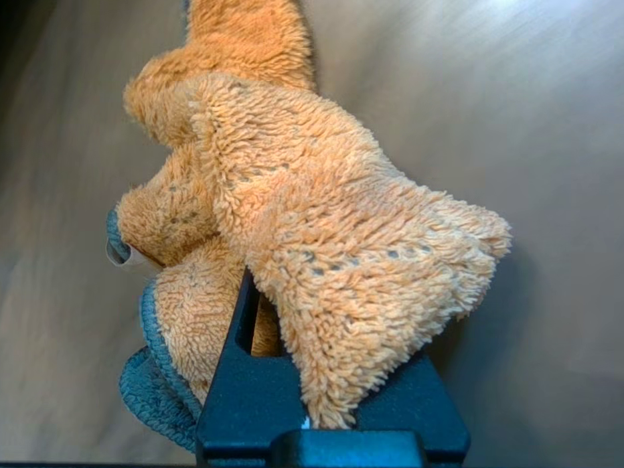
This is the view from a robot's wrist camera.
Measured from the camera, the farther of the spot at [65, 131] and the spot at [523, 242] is the spot at [65, 131].
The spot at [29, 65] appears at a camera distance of 0.227 m.
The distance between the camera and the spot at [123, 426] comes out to 0.199 m.
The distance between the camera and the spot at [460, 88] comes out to 0.109 m.
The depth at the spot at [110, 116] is 0.189 m.
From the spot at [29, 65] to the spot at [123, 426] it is 0.201 m.
